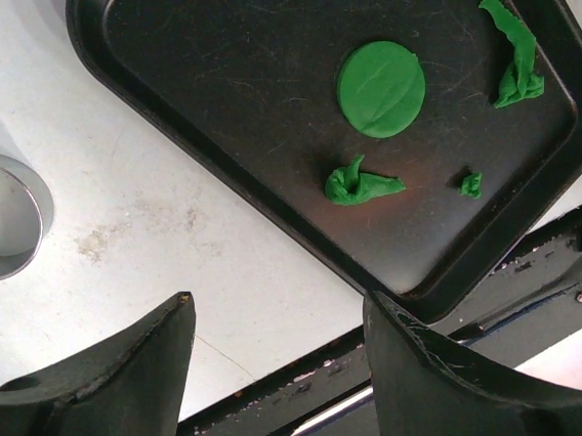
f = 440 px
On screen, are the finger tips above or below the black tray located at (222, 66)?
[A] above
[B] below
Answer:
[B] below
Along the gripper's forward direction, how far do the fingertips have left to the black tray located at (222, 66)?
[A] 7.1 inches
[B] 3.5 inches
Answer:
[A] 7.1 inches
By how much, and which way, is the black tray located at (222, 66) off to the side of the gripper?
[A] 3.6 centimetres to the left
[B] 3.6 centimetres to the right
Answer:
[A] 3.6 centimetres to the left
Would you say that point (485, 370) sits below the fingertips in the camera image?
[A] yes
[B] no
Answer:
[A] yes
